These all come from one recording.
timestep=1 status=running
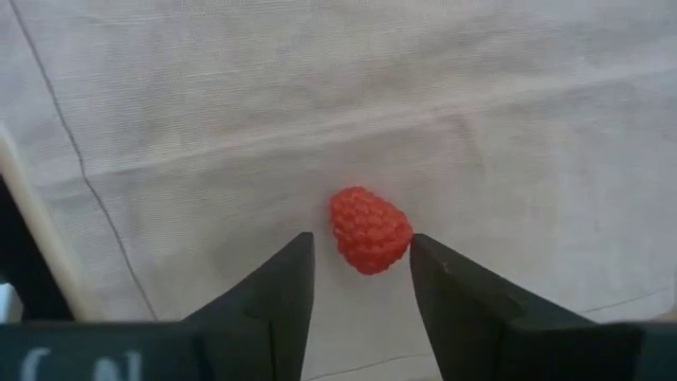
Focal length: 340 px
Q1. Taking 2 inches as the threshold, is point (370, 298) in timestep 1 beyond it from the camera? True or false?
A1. true

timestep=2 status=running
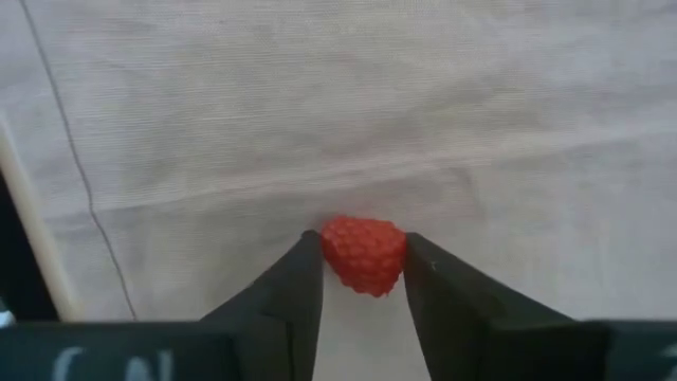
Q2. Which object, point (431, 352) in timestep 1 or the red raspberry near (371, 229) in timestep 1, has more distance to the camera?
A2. Point (431, 352) in timestep 1 is the more distant one.

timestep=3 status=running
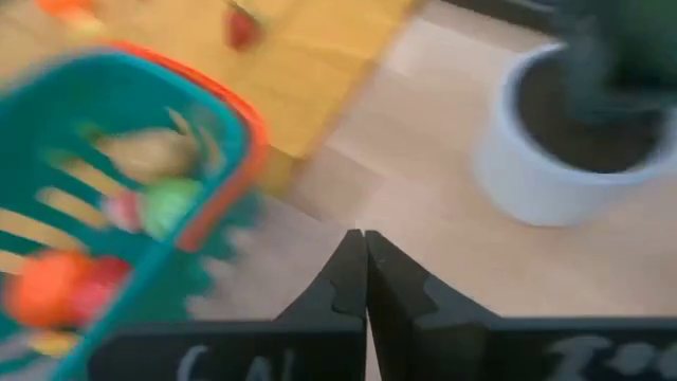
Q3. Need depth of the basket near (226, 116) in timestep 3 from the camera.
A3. Looks like 7.6 inches.

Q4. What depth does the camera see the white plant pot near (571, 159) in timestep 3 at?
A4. Around 7.3 inches.

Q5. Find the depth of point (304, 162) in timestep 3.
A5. It's about 10.8 inches away.

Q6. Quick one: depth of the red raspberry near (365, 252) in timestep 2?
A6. Approximately 3.7 inches.

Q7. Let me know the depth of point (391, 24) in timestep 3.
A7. Depth: 12.3 inches.

